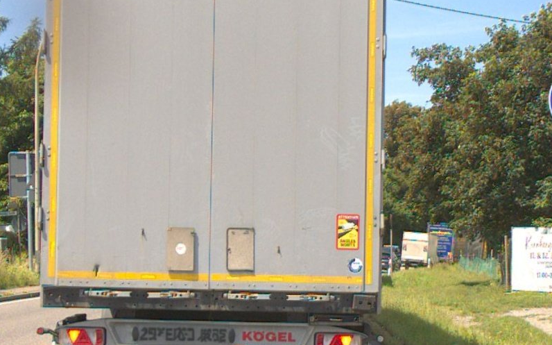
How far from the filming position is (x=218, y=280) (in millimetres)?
8192

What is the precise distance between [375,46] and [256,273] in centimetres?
182

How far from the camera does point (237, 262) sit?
850 centimetres

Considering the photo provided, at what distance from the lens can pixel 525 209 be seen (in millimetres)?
36398

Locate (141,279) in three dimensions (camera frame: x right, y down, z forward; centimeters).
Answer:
(-100, 75, 821)

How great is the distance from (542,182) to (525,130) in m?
2.09

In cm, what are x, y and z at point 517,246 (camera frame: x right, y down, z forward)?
(706, 207, 3279)

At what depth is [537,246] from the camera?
32200mm

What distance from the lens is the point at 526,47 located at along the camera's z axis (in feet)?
120

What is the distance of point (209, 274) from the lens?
819 cm

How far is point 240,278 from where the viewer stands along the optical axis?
26.9 feet

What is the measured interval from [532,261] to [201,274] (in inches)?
1000

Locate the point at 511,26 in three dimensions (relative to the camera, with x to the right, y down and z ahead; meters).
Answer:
(8.04, -4.75, 38.69)

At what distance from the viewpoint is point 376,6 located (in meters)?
8.34

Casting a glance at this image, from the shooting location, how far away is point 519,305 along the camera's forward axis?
94.4 feet

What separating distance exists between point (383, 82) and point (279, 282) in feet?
5.21

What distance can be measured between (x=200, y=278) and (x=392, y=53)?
6.86 ft
